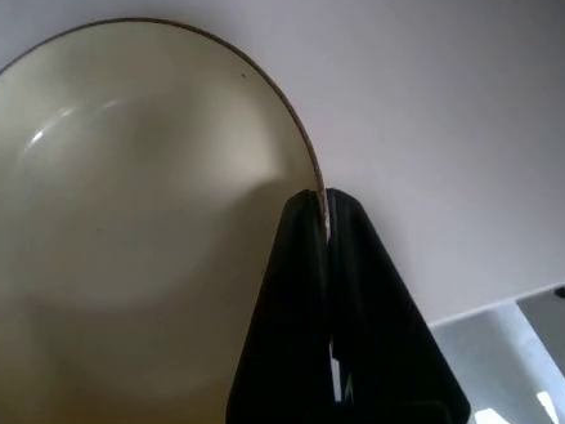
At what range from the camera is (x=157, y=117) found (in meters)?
0.174

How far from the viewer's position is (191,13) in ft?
0.612

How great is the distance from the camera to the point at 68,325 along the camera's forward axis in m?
0.173

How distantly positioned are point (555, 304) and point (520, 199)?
10.23 inches

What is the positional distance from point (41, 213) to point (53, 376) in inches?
2.65

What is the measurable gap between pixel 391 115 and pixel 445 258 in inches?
2.27

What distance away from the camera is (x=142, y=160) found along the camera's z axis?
6.96 inches

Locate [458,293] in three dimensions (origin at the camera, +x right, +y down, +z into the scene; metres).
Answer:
(0.063, 0.029, 0.150)

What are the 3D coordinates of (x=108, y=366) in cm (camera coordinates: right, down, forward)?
(-6.8, 6.1, 16.6)

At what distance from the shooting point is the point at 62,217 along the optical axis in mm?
181

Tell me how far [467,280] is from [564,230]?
3.8 cm

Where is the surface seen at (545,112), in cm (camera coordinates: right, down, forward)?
(9.7, -3.7, 15.4)

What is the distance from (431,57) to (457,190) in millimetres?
53

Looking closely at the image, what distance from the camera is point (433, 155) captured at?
15.7 cm

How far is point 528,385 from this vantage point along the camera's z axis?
0.509 metres

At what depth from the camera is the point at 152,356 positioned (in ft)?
0.541

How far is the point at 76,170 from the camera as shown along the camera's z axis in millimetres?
182

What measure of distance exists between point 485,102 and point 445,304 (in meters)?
0.077
